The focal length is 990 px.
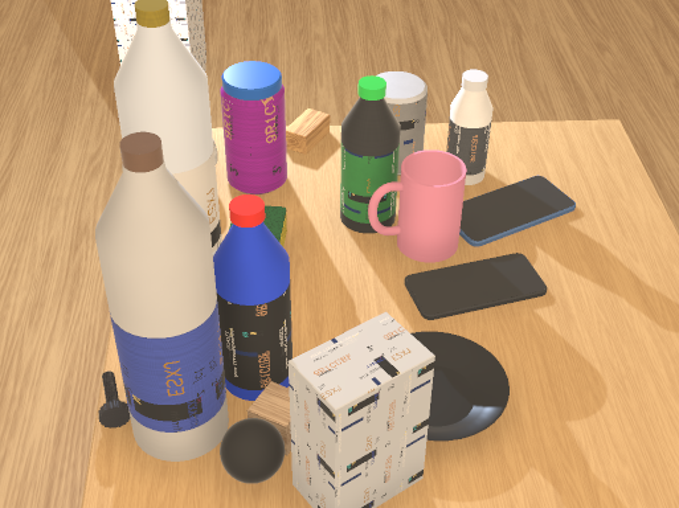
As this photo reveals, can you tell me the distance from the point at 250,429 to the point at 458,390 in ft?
0.721

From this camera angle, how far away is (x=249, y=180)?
1.186 m

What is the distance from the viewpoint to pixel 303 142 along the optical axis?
4.141 feet

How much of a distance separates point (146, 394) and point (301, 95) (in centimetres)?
191.2

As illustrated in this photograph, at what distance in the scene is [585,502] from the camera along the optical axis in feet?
2.821

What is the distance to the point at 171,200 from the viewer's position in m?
0.744

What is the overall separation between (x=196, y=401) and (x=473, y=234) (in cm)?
42.4

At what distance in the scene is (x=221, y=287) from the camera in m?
0.869

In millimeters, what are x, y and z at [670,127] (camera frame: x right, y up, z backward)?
(868, 332, -2574)

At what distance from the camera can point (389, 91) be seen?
1183 mm

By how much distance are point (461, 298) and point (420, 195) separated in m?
0.119

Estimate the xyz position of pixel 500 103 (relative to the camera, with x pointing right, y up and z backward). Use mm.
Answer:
(434, 404, -2655)

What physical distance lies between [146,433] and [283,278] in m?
0.183

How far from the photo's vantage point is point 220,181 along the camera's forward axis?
1.226 metres

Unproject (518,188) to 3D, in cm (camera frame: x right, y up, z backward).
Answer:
(21.9, 8.0, -120.8)

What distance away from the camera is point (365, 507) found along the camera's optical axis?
843mm

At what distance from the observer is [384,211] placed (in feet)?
3.724
